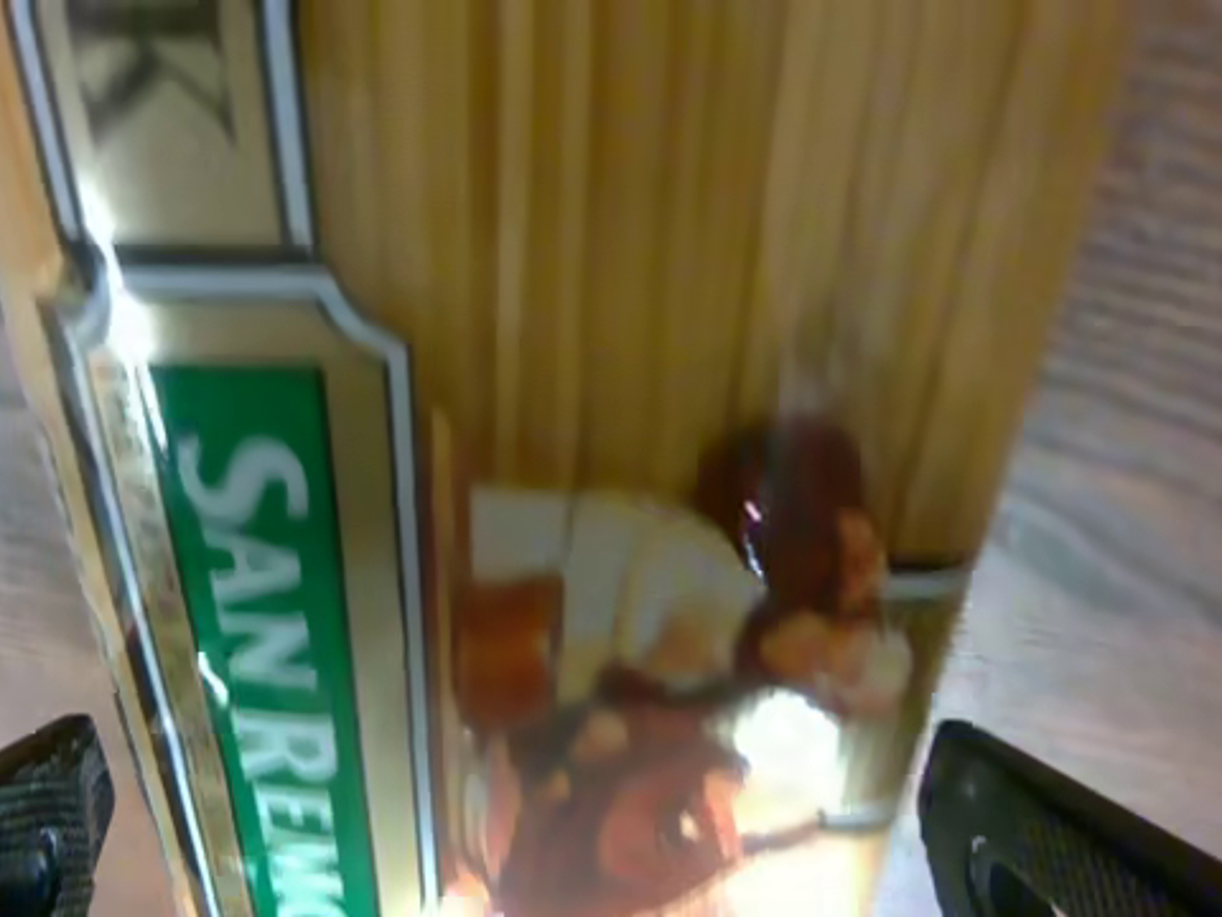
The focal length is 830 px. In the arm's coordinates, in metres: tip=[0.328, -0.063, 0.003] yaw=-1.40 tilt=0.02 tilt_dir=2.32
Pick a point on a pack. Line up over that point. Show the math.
Pack: at (576, 436)
Going straight down, the gripper lands at: (515, 760)
Offset right in the image: about 0.004 m
Offset up in the image: about 0.049 m
Image right, in the arm's axes = (cos(yaw), sin(yaw)) = (cos(-1.40), sin(-1.40)) = (0.170, -0.985)
Image up, in the arm's axes = (-sin(yaw), cos(yaw)) = (0.985, 0.170)
Move = offset right * image right + offset up * image up = 0.004 * (0.170, -0.985) + 0.049 * (0.985, 0.170) = (0.049, 0.004) m
Goal = tip + move = (0.328, -0.063) + (0.049, 0.004) = (0.377, -0.059) m
Length of the move = sqrt(0.049^2 + 0.004^2) = 0.049 m
Lined up before moving (within 0.02 m)? 0.049 >= 0.02, so no
